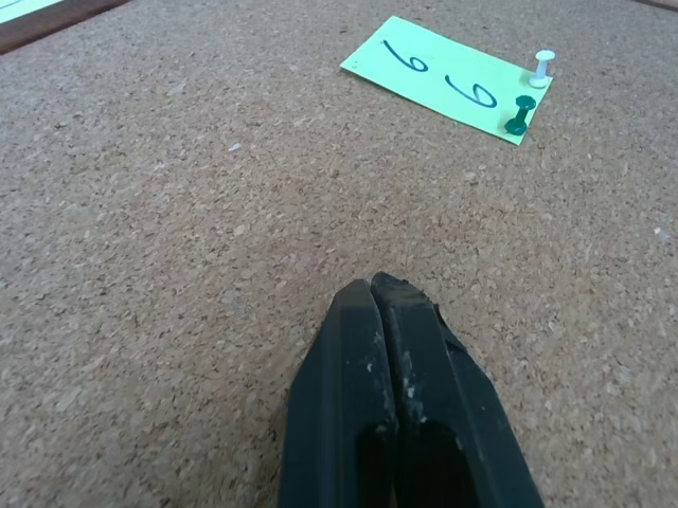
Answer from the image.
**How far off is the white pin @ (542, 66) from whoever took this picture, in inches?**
Roughly 6.7 in

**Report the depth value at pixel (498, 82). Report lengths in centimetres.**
Roughly 17.3 cm

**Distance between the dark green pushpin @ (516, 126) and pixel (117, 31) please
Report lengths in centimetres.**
Roughly 17.1 cm

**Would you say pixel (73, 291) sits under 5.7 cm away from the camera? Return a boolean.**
False

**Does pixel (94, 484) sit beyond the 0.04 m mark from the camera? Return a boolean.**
True

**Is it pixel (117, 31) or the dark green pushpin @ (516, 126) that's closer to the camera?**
The dark green pushpin @ (516, 126)

